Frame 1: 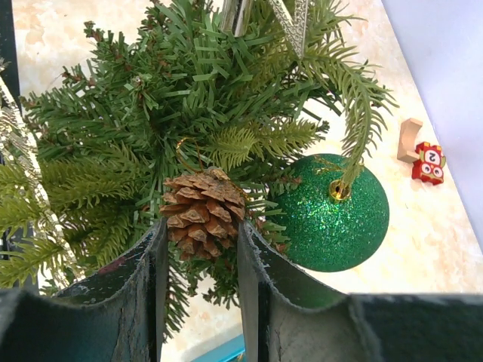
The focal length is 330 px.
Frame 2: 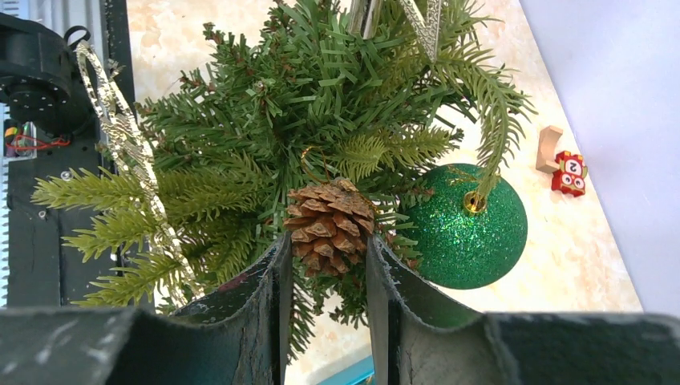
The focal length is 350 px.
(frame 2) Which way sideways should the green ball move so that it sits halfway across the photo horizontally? left
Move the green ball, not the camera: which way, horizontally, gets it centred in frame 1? left
